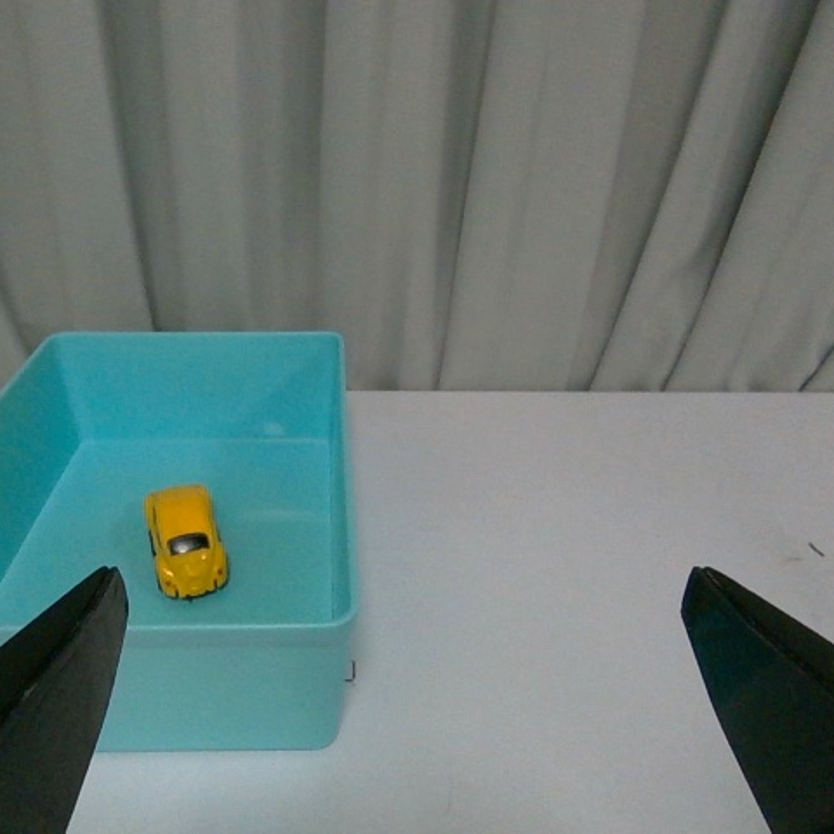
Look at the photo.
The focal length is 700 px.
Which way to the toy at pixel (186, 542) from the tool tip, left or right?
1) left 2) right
1) left
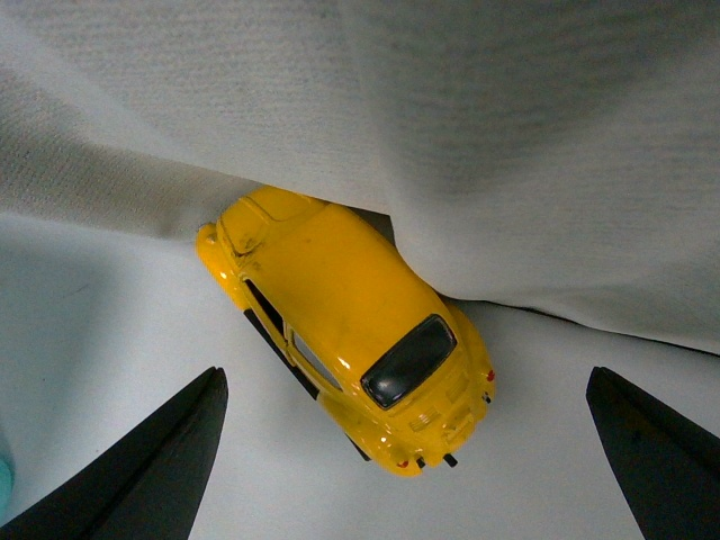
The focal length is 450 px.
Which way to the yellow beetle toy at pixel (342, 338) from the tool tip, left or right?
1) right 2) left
2) left
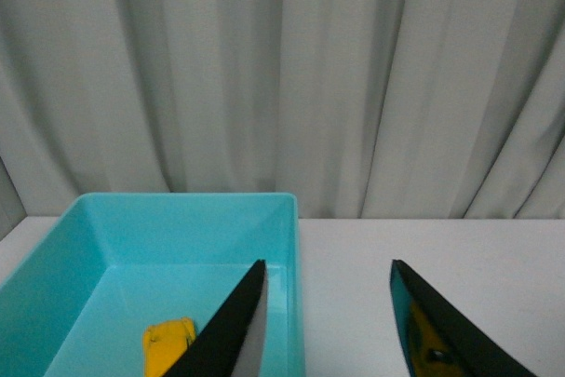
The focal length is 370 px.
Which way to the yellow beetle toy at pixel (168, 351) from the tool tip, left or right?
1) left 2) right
1) left
